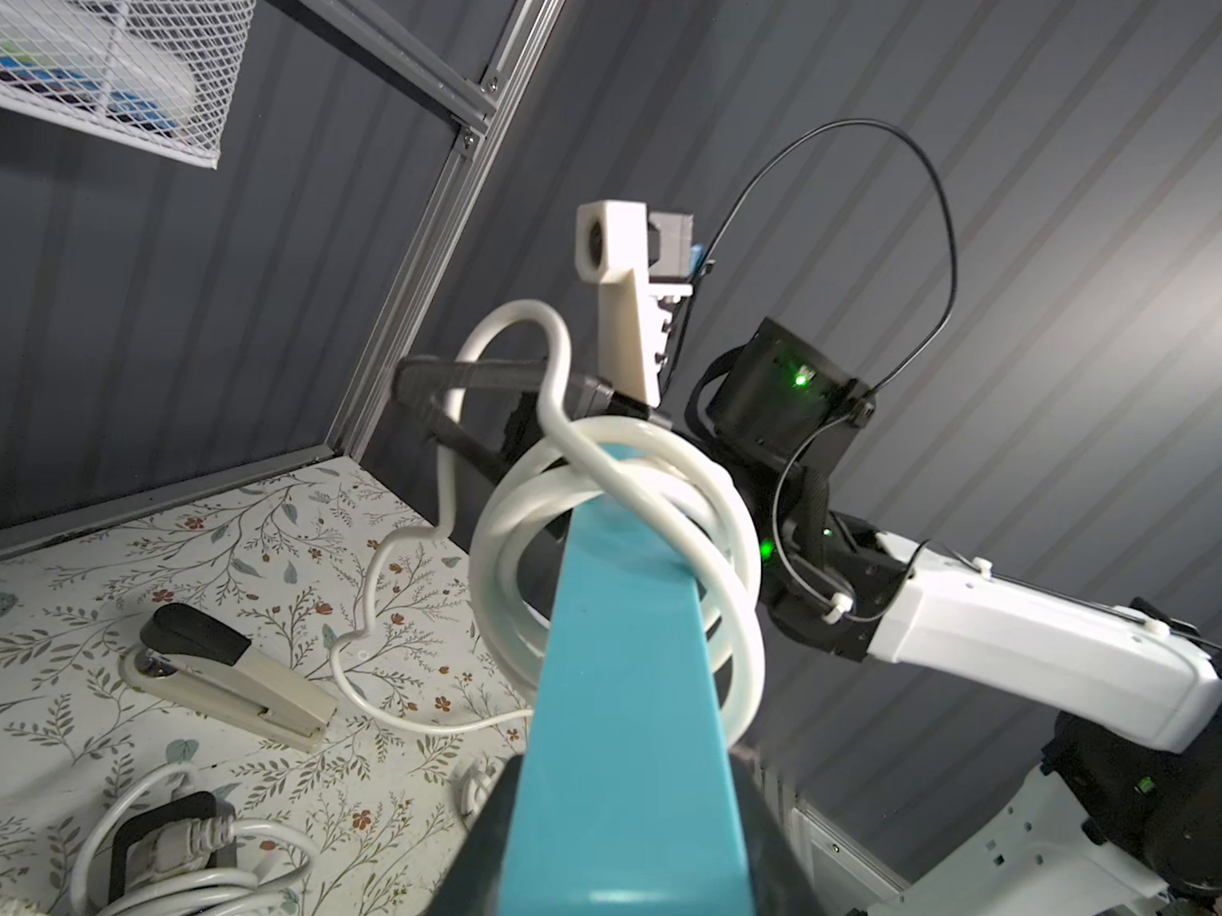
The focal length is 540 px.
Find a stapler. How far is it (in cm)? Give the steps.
Position in the image: (196, 664)
Opposite edges: (214, 717), (248, 639)
Size in the image = √((248 - 214)² + (717 - 639)²) = 85 px
Physical size ≈ 6.1 cm
Distance = focal length × physical size / size in the image = 540 × 6.1 / 85 = 38.8 cm
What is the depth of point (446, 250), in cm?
67.4
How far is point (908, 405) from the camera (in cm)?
59.5
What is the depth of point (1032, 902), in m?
0.341
